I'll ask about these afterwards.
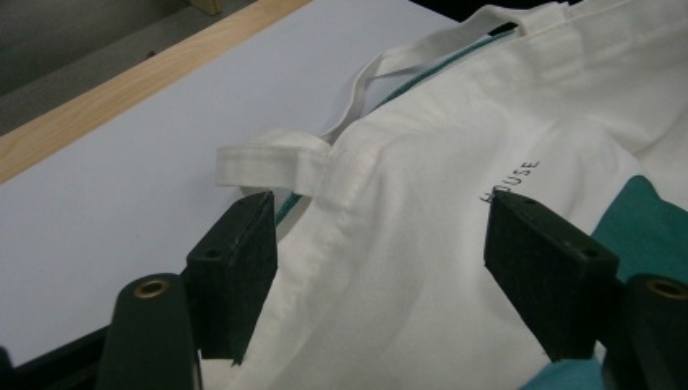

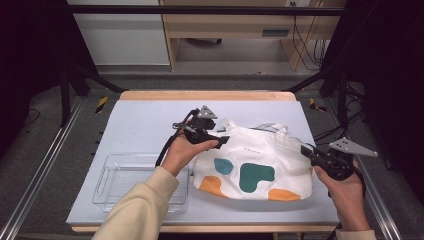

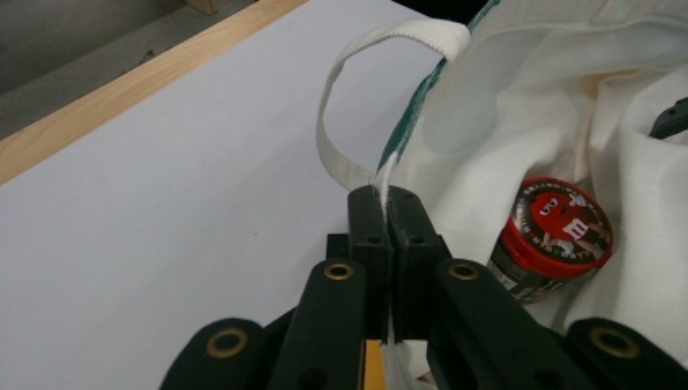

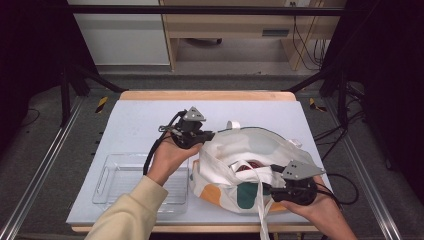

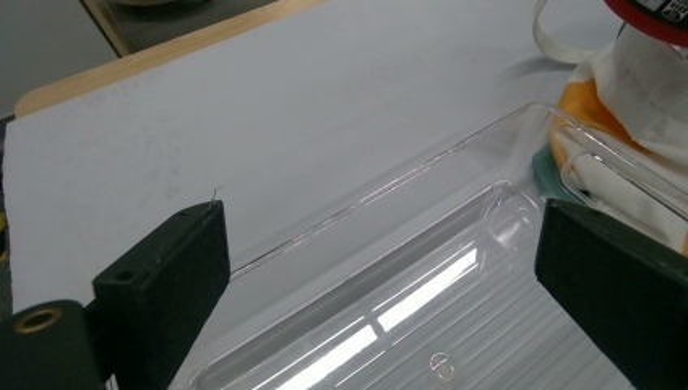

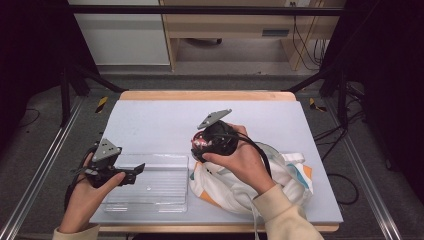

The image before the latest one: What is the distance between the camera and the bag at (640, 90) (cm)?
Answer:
about 20.3 cm
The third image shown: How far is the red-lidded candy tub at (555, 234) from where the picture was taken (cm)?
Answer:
about 20.5 cm
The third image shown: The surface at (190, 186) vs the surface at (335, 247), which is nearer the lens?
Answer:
the surface at (335, 247)
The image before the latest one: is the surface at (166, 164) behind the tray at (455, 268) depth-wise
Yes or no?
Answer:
yes
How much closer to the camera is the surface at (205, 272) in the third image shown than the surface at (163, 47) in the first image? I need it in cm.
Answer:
105.6 cm
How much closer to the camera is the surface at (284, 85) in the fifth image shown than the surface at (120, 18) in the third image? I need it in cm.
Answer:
108.8 cm
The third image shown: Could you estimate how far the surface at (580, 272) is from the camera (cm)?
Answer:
about 20.1 cm
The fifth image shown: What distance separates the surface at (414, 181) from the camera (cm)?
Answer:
about 27.3 cm
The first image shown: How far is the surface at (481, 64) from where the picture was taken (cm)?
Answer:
about 21.3 cm
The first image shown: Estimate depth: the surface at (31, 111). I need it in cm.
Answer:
about 111.7 cm
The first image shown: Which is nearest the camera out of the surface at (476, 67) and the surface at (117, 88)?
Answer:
the surface at (476, 67)
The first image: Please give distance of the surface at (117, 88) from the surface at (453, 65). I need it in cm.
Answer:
about 33.2 cm
